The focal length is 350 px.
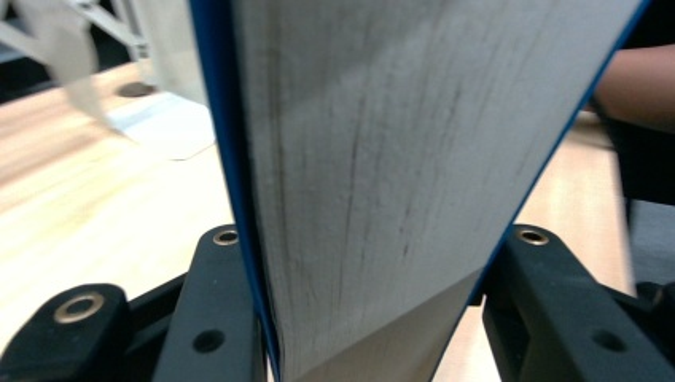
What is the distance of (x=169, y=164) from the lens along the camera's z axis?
1.006 ft

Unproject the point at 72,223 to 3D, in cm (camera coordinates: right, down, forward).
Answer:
(-19.2, 2.3, 24.8)

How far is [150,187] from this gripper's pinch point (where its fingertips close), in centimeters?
23.4

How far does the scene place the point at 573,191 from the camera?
297mm

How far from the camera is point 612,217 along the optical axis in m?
0.274

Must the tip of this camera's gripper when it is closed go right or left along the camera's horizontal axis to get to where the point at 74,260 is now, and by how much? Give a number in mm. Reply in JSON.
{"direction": "left", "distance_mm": 181}

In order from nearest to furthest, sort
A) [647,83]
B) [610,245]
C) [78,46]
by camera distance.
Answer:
[610,245]
[78,46]
[647,83]

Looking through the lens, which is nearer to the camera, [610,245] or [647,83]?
[610,245]

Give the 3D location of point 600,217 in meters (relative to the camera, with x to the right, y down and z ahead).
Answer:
(0.210, 0.021, 0.274)

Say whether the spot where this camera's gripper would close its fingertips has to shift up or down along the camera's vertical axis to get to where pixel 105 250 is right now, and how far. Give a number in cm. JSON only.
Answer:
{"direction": "down", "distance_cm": 3.2}

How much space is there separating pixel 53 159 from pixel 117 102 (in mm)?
113

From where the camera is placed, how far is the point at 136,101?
0.395m

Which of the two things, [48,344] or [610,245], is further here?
[610,245]

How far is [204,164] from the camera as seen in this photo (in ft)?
1.012

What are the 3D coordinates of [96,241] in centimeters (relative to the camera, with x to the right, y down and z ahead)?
(-16.6, 3.4, 23.6)

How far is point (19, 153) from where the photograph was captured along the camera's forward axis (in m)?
0.311

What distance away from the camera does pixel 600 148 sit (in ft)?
1.161

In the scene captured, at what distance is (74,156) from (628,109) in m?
0.537

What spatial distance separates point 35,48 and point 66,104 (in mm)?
93

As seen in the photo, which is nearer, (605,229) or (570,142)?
(605,229)

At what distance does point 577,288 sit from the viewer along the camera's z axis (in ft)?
0.193

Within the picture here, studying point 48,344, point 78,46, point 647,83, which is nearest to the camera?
point 48,344

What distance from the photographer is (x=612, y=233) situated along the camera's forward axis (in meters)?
0.261

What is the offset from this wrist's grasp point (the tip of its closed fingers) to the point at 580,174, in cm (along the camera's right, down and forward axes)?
(21.6, -2.3, 20.5)

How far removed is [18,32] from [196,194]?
21.1 centimetres

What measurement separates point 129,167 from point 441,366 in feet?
0.945

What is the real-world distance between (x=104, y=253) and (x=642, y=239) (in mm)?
1539
